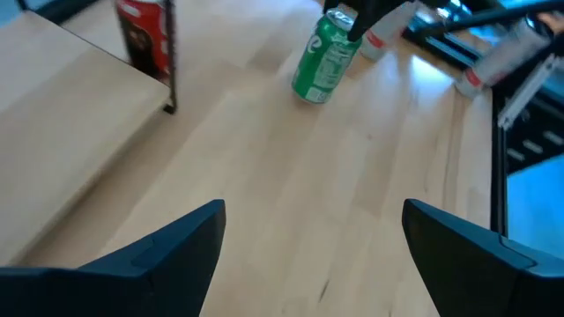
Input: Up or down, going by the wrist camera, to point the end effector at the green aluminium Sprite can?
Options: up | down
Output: up
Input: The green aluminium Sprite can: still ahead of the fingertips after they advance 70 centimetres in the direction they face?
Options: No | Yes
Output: No
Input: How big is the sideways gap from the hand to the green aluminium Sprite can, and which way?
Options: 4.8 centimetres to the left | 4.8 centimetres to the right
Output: 4.8 centimetres to the right
